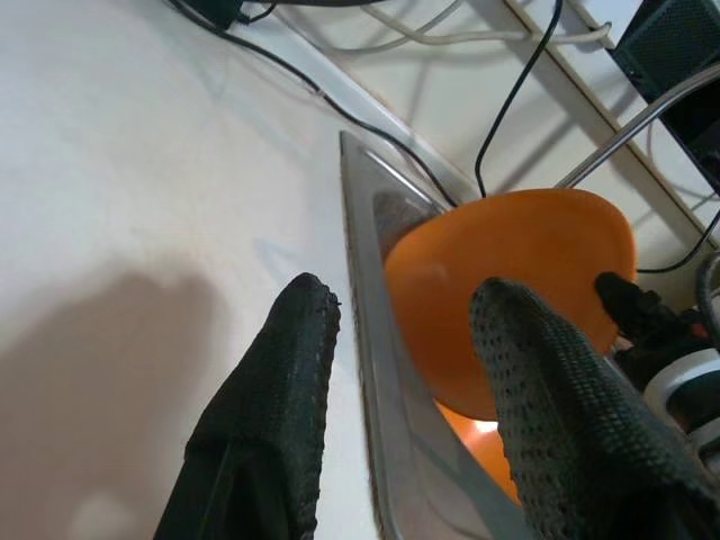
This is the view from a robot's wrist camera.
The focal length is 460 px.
Q1. Check whether the distance from the camera to pixel x=248, y=86 exceeds 0.6 metres. Reply YES or NO.
A1. NO

Q2. Tell me the distance from the viewpoint to pixel x=183, y=384. (Unit: m)
A2. Approx. 0.137 metres

Q3. Assess if pixel x=295, y=23 is at a larger distance from the camera than pixel x=73, y=230. Reply YES or NO.
A3. YES

Q4. How much more distant from the viewpoint is pixel x=253, y=144 than pixel x=495, y=497? (Unit: m)
A4. Approx. 0.090 metres

Q5. Tell me how far it is between pixel x=200, y=425 and pixel x=183, y=384. (Unit: m)
A5. Approx. 0.081 metres

Q6. Can you estimate how far pixel x=248, y=86 is from pixel x=495, y=497? (Unit: m)
A6. Approx. 0.347 metres

Q7. So is pixel x=200, y=425 further from the camera than 0.029 metres, would you say? Reply YES or NO.
A7. YES

